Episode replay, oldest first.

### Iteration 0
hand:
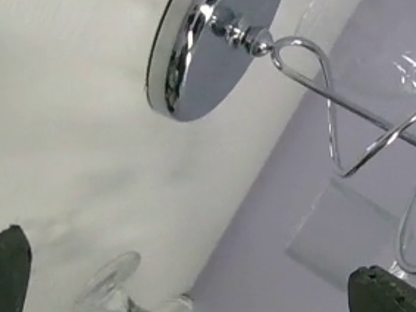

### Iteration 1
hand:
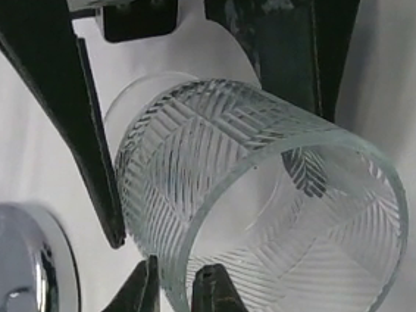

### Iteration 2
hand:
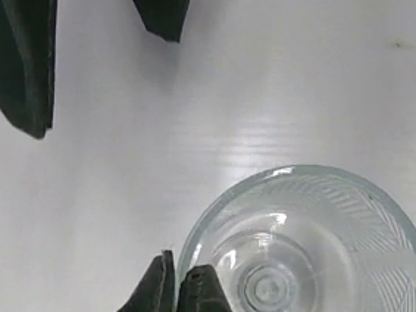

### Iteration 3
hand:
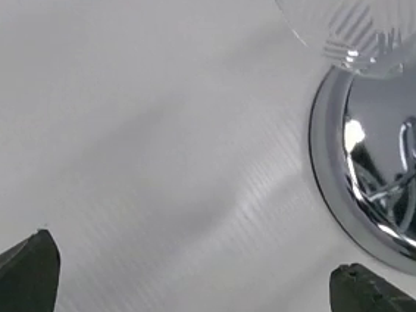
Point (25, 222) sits 276 mm from the camera.
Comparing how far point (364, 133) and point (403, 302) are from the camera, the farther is point (364, 133).
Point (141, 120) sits 306 mm from the camera.
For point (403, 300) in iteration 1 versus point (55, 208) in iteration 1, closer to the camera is point (403, 300) in iteration 1.
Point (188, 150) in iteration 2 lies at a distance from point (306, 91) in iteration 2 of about 63 mm.
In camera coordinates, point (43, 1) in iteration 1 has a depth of 165 mm.
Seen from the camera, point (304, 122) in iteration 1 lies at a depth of 147 mm.
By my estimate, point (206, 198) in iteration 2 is 273 mm from the camera.
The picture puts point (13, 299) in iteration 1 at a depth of 314 mm.
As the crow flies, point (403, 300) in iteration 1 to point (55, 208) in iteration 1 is 218 mm.
